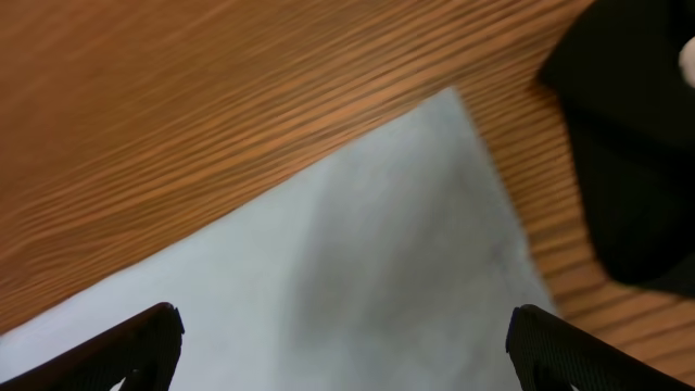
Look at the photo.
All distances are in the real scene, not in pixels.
(1) dist the spot at (x=469, y=200) to the spot at (x=53, y=305)?
Solution: Roughly 25.8 cm.
(2) Can you tell me whether the spot at (x=46, y=284) or the spot at (x=424, y=25) is closer to the camera?
Solution: I'd say the spot at (x=424, y=25).
(3) Straight-line distance, the spot at (x=185, y=73) to the spot at (x=427, y=340)?
Solution: 19.1 cm or so.
(4) What is the direct line distance between the spot at (x=548, y=358) and the spot at (x=46, y=284)?
Solution: It comes to 27.6 cm.
(5) Check whether the distance from the camera to the spot at (x=427, y=340) is below 27 cm.
Solution: yes
